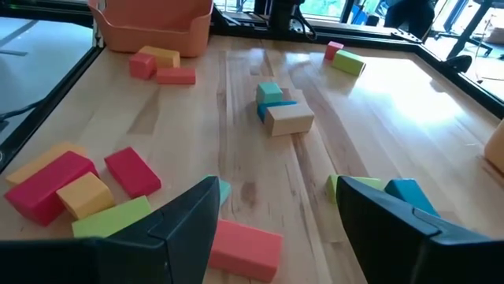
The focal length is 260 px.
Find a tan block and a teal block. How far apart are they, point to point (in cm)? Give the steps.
Tan block: pixel (289, 118), depth: about 33.7 cm
Teal block: pixel (268, 95), depth: about 37.3 cm
Gap in the image plane: about 4.5 cm
Depth gap = 37.3 - 33.7 = 3.6 cm
Straight-line distance = sqrt(gap in the image plane^2 + depth gap^2) = sqrt(4.5^2 + 3.6^2) = 5.8 cm
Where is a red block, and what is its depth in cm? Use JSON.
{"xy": [32, 196], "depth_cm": 20.9}
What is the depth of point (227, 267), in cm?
20.7
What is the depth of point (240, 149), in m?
0.32
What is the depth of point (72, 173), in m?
0.23
